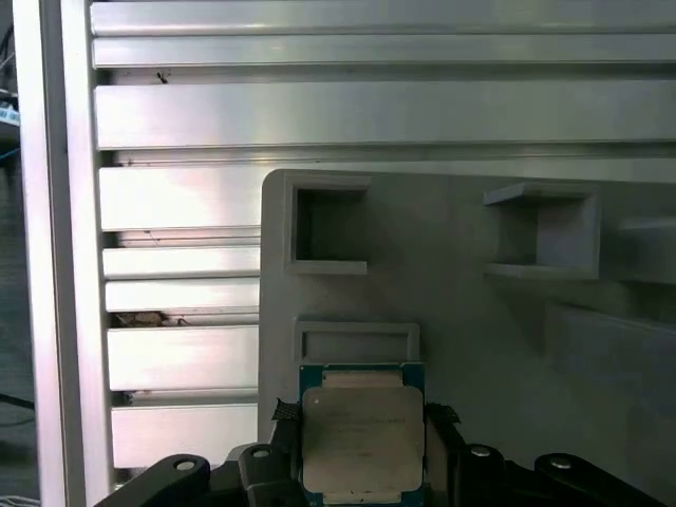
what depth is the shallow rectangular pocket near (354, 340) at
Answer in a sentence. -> I'd say 19.1cm.
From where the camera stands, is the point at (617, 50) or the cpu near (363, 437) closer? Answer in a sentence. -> The cpu near (363, 437) is the nearer one.
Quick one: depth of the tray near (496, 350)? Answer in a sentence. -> It's about 20.6cm away.
